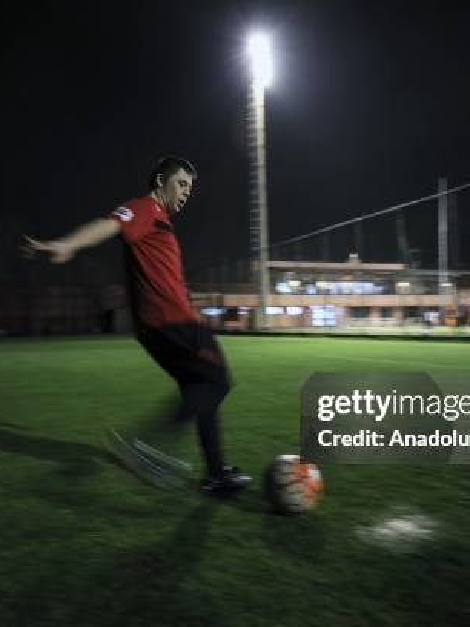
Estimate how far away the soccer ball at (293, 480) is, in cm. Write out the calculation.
Opposite edges: (293, 454), (293, 514)
Actual size ≈ 29.0 cm
Apparent size = 514 - 454 = 60 px
Focal length ≈ 580 px
Distance from the camera = focal length * actual size / apparent size = 580 * 29.0 / 60 = 280.3 cm
